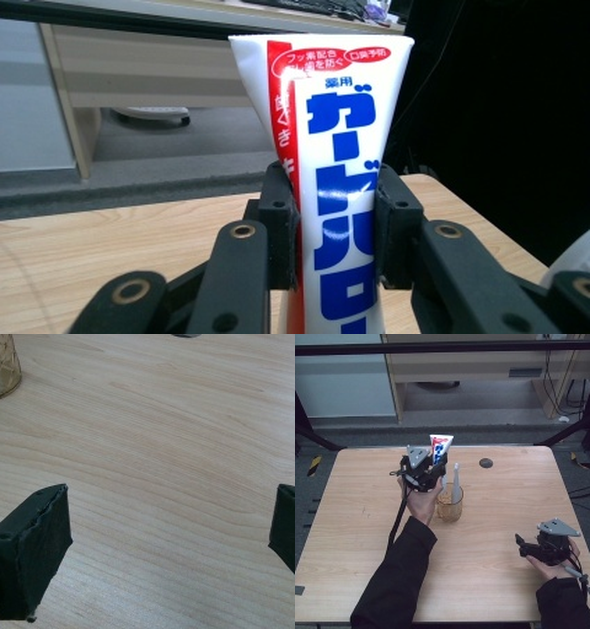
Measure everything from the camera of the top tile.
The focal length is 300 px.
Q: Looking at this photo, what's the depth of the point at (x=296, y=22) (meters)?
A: Roughly 1.141 m from the viewpoint.
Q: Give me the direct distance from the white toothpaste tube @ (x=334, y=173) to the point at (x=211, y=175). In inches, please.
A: Somewhere around 51.4 in.
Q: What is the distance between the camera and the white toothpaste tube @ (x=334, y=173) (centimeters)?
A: 8.5 cm from the camera.
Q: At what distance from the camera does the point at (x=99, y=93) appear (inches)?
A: The camera is 42.8 in from the point at (x=99, y=93).
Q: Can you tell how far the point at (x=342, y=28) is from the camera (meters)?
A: It's about 1.256 m away.
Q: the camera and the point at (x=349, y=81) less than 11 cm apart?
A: yep
